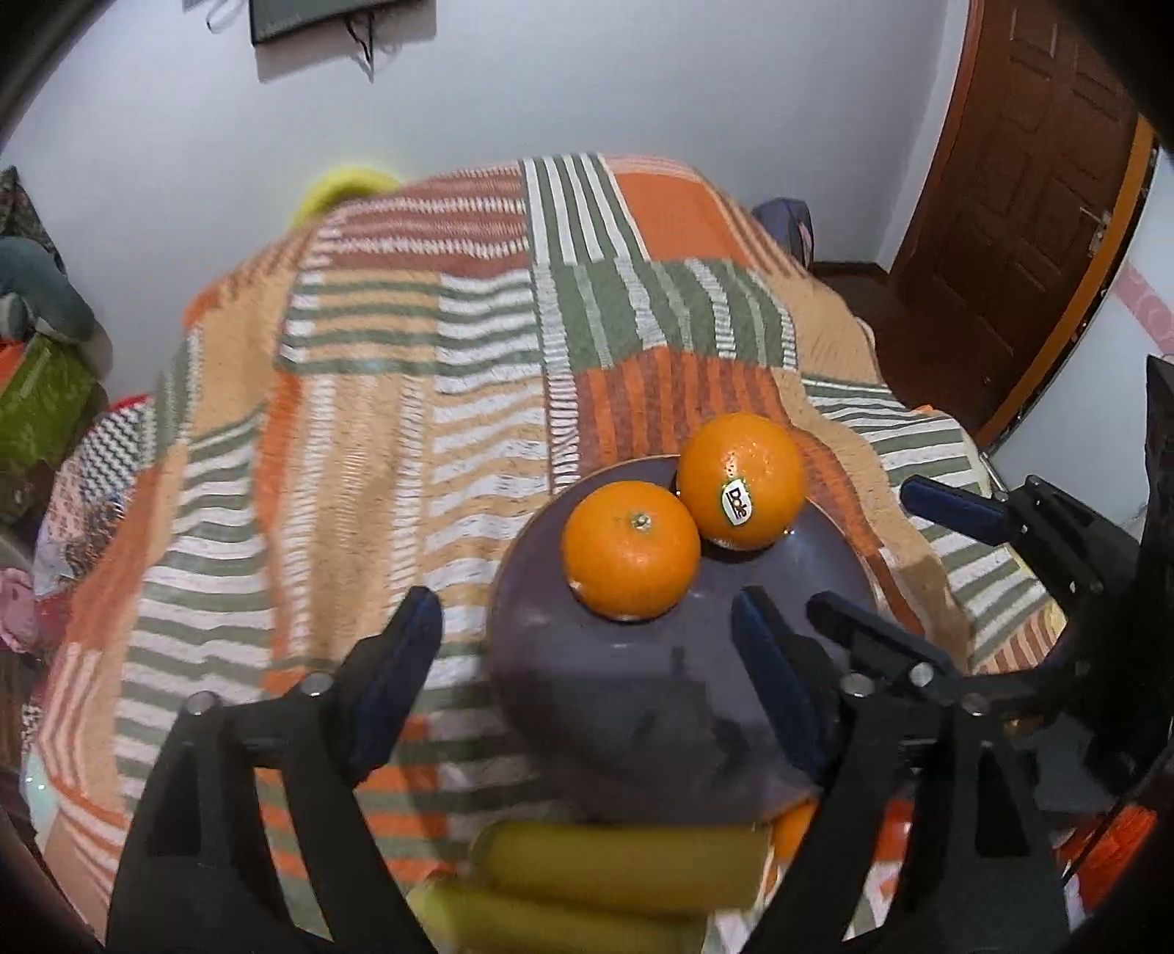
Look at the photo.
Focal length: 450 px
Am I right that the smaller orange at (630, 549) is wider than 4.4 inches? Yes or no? no
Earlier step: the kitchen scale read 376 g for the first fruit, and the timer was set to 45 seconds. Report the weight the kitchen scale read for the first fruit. 376 g
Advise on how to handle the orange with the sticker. Grip it gently around its sides so it doesn't get bruised or roll away.
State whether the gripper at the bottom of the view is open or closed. It is open
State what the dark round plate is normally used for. Serving or holding food
